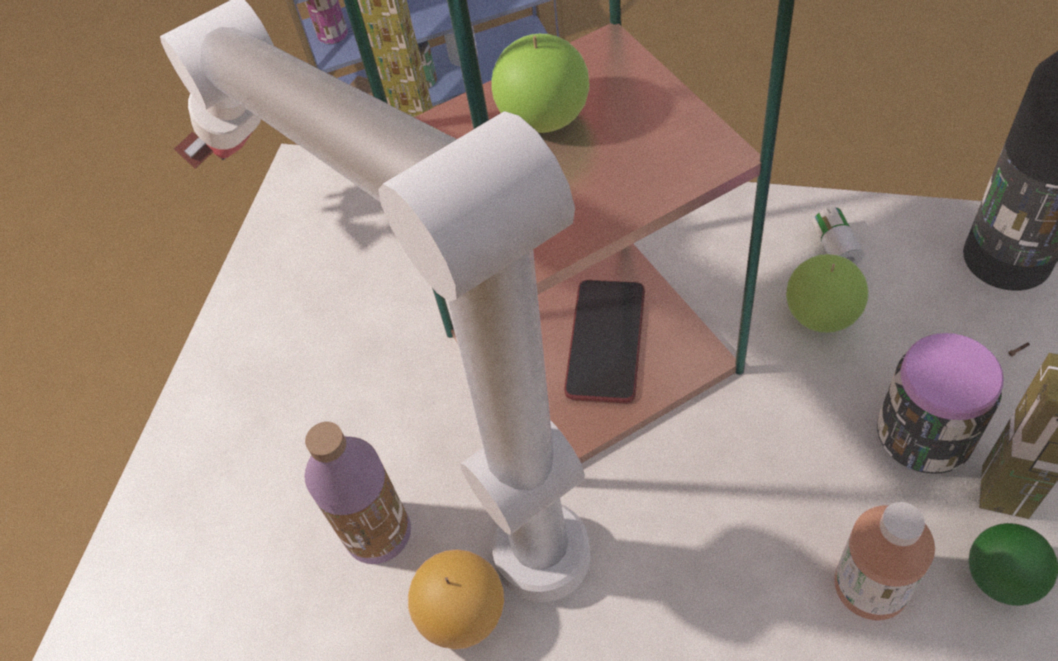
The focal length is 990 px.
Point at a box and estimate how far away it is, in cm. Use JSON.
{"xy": [1025, 450], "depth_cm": 78.8}
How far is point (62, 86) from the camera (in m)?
2.411
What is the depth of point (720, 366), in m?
0.978
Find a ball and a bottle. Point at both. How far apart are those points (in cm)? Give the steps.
Ball: at (1013, 564), depth ≈ 78.8 cm
Bottle: at (355, 494), depth ≈ 80.6 cm
Difference in the image plane ≈ 53.0 cm
Depth difference = 80.6 - 78.8 = 1.8 cm
Distance = √(difference in the image plane² + depth difference²) = √(53.0² + 1.8²) = 53.0 cm
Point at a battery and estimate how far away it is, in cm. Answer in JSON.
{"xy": [837, 235], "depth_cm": 103.2}
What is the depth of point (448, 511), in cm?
93.5
